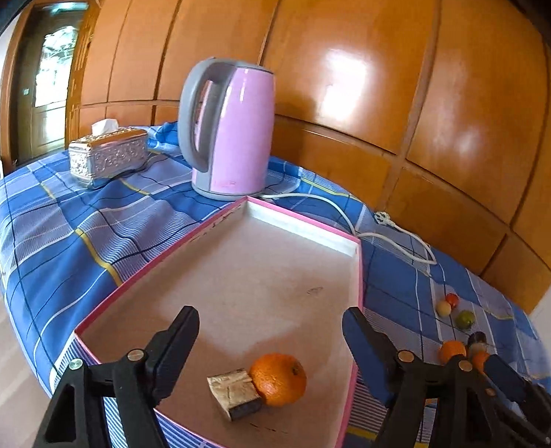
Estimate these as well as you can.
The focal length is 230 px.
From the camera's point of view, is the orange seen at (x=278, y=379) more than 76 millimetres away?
Yes.
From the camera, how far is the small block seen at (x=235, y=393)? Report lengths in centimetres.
Its depth is about 10.2 centimetres.
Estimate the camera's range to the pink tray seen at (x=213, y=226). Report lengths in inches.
10.8 inches from the camera.
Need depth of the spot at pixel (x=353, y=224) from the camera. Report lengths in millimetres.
It's roughly 444 millimetres from the lens.
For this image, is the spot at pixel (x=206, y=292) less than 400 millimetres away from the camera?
Yes.
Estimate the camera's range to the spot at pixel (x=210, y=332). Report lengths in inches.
Roughly 6.5 inches from the viewpoint.
